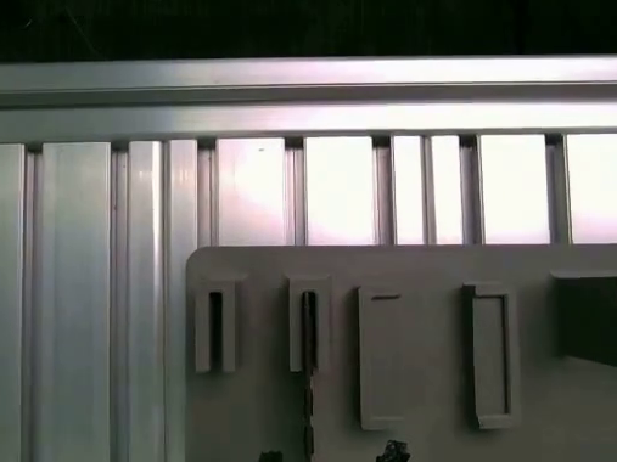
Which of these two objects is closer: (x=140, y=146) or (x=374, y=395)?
(x=374, y=395)

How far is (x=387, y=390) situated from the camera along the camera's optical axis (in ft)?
0.644

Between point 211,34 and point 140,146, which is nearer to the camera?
point 140,146

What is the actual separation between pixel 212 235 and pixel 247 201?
22 mm

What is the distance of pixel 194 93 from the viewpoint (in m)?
0.221

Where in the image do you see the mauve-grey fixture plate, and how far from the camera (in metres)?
(582, 443), 0.207 metres

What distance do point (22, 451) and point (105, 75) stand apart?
172mm

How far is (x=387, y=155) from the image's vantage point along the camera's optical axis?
225mm

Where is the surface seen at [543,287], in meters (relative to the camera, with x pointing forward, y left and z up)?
(0.213, -0.103, -0.025)

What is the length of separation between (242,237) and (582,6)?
3.873 feet

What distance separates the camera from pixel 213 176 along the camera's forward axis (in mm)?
220

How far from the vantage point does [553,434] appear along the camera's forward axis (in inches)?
8.14

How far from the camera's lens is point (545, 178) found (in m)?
0.225

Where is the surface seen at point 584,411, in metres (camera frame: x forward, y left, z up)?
(0.208, -0.120, -0.078)

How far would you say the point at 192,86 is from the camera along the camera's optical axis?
0.722 ft

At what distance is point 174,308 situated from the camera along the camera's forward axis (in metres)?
0.210

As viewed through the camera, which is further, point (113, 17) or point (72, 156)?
point (113, 17)

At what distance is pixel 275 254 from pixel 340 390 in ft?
0.212
